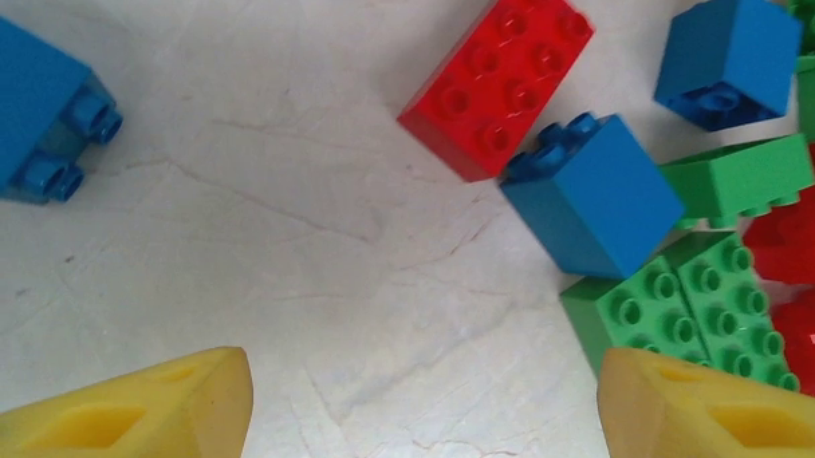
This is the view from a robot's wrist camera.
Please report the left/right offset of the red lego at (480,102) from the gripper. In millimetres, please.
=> Right by 17 millimeters
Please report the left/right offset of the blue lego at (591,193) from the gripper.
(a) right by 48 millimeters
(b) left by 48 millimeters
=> a
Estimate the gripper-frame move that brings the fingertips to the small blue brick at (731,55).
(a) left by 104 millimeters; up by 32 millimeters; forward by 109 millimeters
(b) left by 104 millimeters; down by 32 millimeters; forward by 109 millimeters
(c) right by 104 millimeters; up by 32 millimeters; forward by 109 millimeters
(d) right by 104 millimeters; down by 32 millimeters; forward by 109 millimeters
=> c
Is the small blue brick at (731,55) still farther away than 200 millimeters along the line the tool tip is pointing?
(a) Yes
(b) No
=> b
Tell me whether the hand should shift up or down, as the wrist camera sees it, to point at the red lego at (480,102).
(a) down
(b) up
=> b
